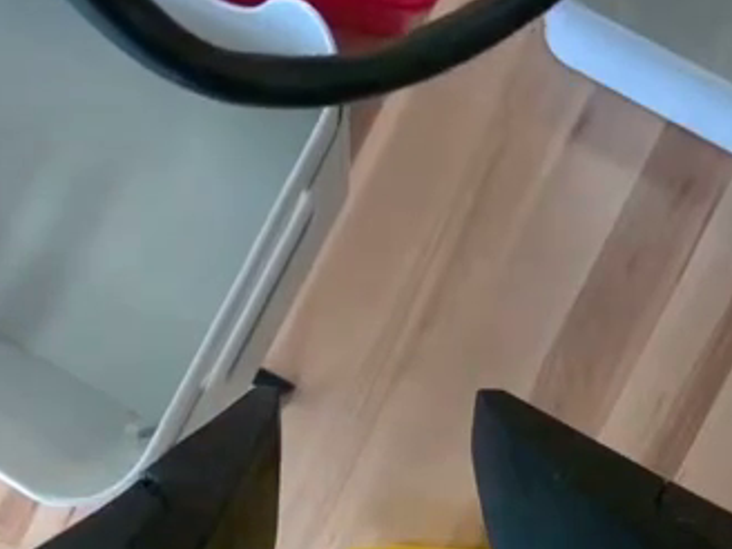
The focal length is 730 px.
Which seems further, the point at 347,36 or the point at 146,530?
the point at 347,36

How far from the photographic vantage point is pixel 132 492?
0.227 ft

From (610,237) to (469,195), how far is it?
80 millimetres

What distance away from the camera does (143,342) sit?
282 millimetres

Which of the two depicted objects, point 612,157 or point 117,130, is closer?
point 117,130

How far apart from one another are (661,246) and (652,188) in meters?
0.032

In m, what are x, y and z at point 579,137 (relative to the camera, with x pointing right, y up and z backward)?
(0.118, 0.076, -0.413)

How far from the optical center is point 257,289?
18.8cm

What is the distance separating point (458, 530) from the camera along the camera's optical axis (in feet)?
1.310

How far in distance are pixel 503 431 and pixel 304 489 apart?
0.339 meters

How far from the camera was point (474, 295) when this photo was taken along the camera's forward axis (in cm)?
41.1

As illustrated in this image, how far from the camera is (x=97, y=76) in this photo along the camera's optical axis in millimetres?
289

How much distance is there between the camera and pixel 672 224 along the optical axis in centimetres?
40.3

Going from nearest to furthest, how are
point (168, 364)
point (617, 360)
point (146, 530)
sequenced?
point (146, 530), point (168, 364), point (617, 360)

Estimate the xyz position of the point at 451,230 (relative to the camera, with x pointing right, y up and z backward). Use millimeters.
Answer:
(48, 24, -415)

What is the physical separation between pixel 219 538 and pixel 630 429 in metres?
0.371

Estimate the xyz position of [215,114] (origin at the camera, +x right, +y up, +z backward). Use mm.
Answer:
(-61, 64, -289)

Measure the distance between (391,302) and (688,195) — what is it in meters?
0.172

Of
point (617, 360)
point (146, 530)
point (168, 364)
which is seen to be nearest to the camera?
point (146, 530)

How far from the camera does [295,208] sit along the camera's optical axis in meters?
0.189

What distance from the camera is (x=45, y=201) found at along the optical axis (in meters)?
0.289

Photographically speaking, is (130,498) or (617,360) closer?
(130,498)

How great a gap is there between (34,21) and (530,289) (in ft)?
0.912
